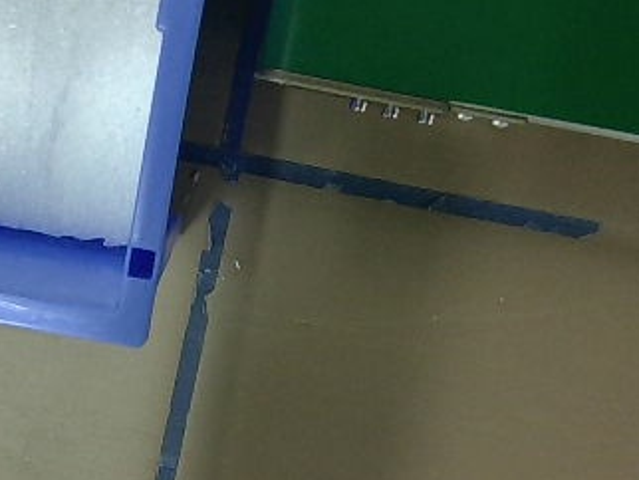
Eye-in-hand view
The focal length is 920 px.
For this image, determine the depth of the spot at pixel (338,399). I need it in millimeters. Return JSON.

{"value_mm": 461}

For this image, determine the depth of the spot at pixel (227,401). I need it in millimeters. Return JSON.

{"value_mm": 456}

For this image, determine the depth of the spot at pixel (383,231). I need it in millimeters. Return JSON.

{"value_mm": 453}

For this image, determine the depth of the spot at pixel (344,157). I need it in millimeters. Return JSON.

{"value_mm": 446}

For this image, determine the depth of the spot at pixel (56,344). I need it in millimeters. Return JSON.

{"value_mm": 444}

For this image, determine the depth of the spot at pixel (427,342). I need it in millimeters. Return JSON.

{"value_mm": 462}

